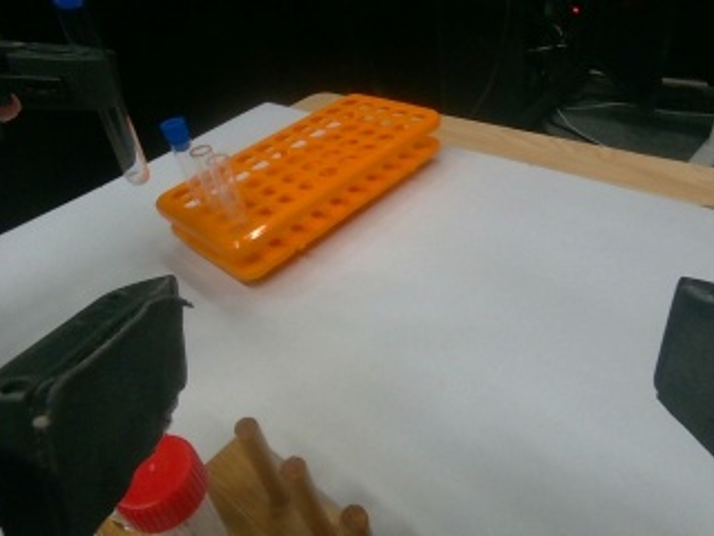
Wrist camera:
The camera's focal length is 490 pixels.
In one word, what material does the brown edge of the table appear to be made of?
Wood
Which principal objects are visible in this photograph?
Orange rack, clear tubes, red-capped container, pegs, gripper jaws
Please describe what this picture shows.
An orange rack holding a few clear tubes stands on a white surface, with another gripper holding a blue-capped tube at the upper left and a red-capped container beside wooden pegs in the foreground.
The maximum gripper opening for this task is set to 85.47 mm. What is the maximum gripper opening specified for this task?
85.47 mm
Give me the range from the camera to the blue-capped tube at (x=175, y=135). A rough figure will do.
roughly 34cm
